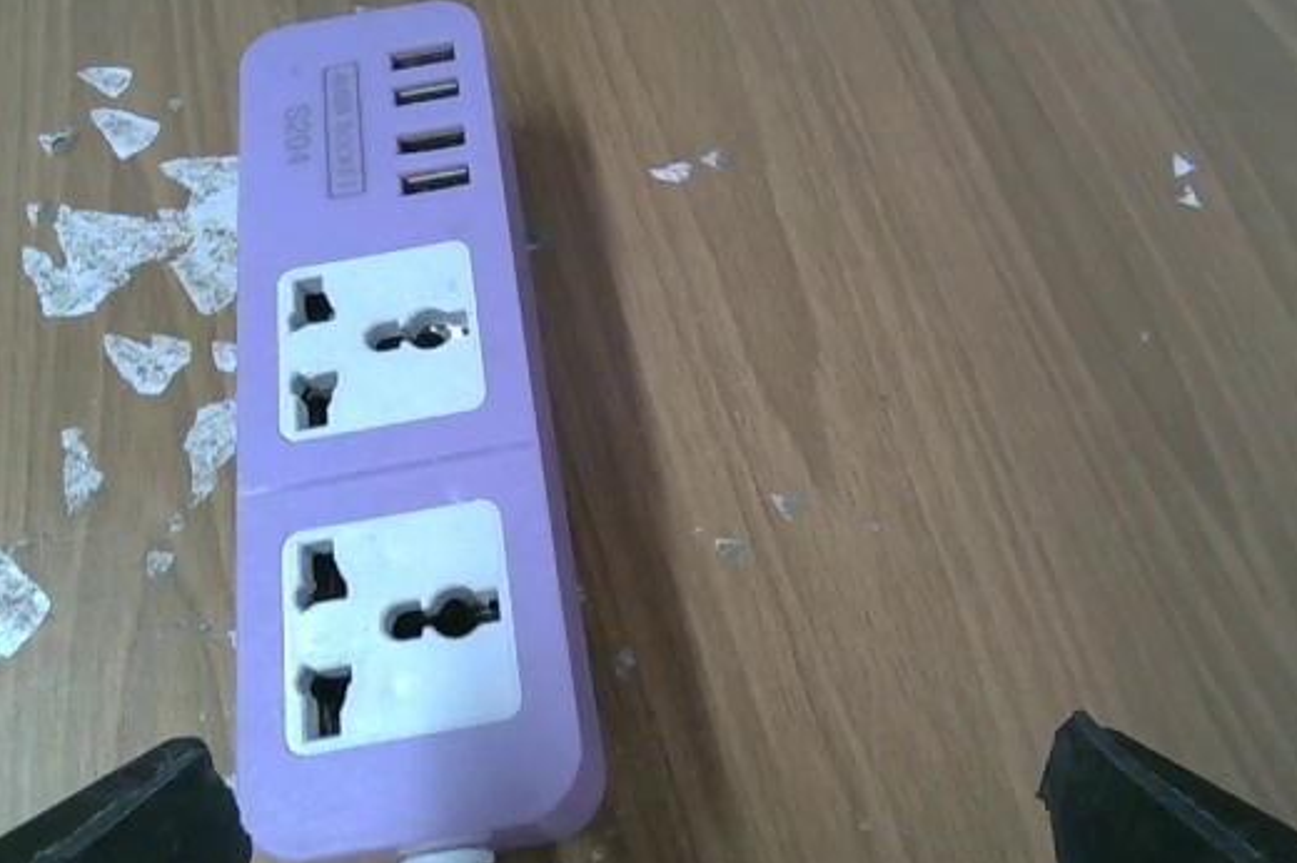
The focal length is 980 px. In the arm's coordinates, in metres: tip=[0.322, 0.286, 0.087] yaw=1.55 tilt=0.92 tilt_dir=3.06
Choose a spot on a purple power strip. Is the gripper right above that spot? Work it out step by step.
Purple power strip: pixel (417, 712)
Going straight down, the gripper lands at: (612, 849)
Gap right in the image: about -0.029 m
Gap up in the image: about 0.015 m
Image right, in the arm's axes = (cos(yaw), sin(yaw)) = (cos(1.55), sin(1.55)) = (0.021, 1.000)
Image up, in the arm's axes = (-sin(yaw), cos(yaw)) = (-1.000, 0.021)
Move = gap right * image right + gap up * image up = -0.029 * (0.021, 1.000) + 0.015 * (-1.000, 0.021) = (-0.016, -0.029) m
New position = tip + move = (0.322, 0.286) + (-0.016, -0.029) = (0.306, 0.257) m
Length of the move = sqrt((-0.016)^2 + (-0.029)^2) = 0.033 m
Lined up (within 0.02 m)? 0.033 >= 0.02, so no
